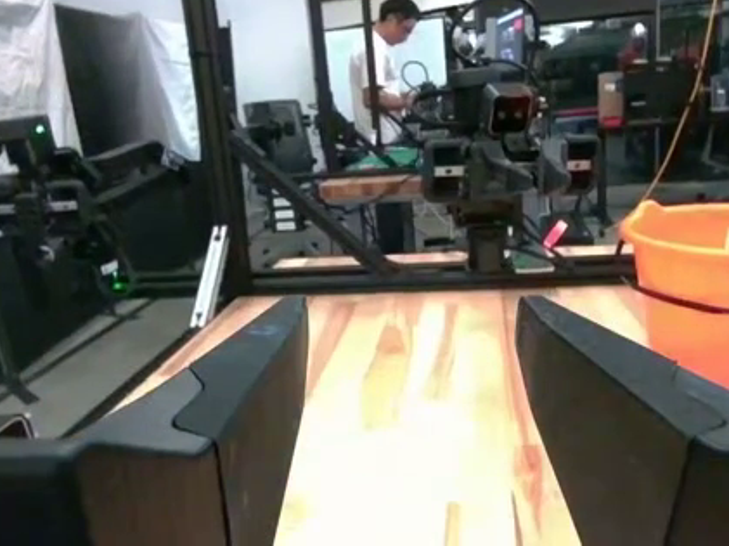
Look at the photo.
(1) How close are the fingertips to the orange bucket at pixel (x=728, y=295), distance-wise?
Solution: 39.1 cm from the fingertips.
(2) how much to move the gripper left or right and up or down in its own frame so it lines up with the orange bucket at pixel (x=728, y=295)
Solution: Go 24.9 cm to the right and 13.0 cm down.
